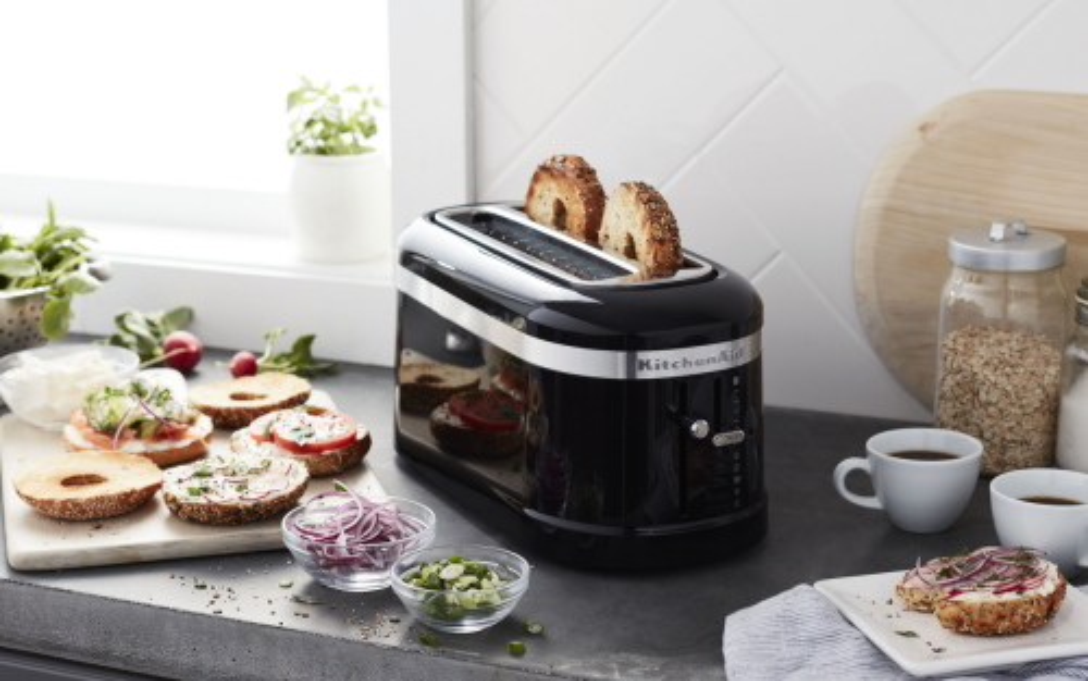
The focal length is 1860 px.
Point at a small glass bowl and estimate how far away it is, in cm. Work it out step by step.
Pixel: (355, 555)
Opposite edges: (294, 558), (434, 538)
Apparent size = √((434 − 294)² + (558 − 538)²) = 141 px
True size ≈ 9.9 cm
Depth = focal length × true size ÷ apparent size = 1860 × 9.9 ÷ 141 = 130.6 cm
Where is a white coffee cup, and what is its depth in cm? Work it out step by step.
Pixel: (917, 479)
Opposite edges: (836, 481), (978, 475)
Apparent size = √((978 − 836)² + (481 − 475)²) = 142 px
True size ≈ 10.6 cm
Depth = focal length × true size ÷ apparent size = 1860 × 10.6 ÷ 142 = 138.8 cm
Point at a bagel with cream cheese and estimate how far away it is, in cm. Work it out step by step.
Pixel: (986, 590)
Opposite edges: (895, 590), (1065, 590)
Apparent size = 1065 − 895 = 170 px
True size ≈ 11.2 cm
Depth = focal length × true size ÷ apparent size = 1860 × 11.2 ÷ 170 = 122.5 cm
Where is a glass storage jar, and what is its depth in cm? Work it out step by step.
Pixel: (1004, 342)
Opposite edges: (1002, 471), (1004, 223)
Apparent size = √((1004 − 1002)² + (471 − 223)²) = 248 px
True size ≈ 19.8 cm
Depth = focal length × true size ÷ apparent size = 1860 × 19.8 ÷ 248 = 148.5 cm
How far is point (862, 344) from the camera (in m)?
1.661
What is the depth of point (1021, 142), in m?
1.539
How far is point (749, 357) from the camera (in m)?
1.328
